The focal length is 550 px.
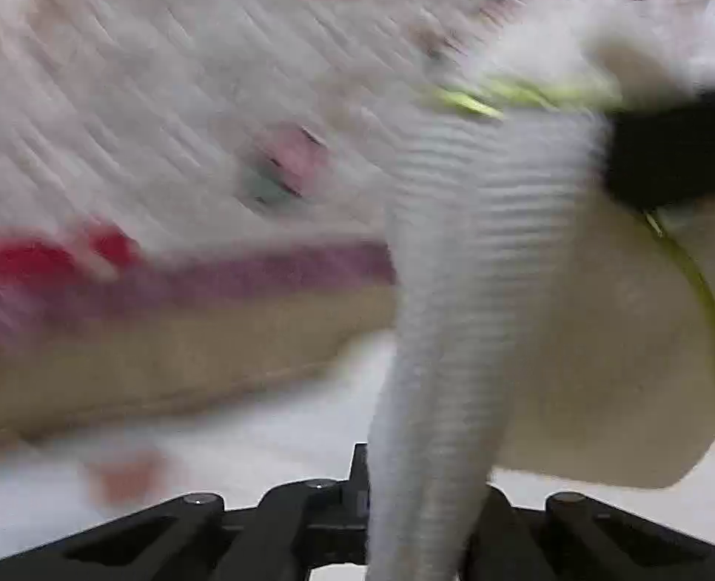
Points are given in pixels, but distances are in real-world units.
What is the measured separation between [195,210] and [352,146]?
14.7cm

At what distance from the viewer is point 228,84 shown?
42.0cm

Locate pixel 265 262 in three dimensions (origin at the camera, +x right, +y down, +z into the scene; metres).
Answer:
(-0.079, -0.025, 0.474)

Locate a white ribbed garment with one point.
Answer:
[448, 315]

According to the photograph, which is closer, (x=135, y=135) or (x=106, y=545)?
(x=106, y=545)

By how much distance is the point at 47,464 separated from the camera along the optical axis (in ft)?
1.26

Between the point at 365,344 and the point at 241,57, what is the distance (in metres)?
0.29

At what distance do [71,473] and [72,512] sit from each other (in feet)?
0.17

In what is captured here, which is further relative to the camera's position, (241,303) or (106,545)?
(241,303)

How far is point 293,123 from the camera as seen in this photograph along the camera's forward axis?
452mm

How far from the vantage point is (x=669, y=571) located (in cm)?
5.9

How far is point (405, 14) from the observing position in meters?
0.47

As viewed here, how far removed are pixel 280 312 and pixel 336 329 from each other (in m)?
0.06

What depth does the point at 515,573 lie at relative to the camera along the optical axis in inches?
2.59

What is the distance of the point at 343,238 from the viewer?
1.637ft

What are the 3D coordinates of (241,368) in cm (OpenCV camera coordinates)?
(-10.6, 7.0, 49.5)

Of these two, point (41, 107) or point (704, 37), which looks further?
point (704, 37)

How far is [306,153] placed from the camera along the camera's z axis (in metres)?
0.46
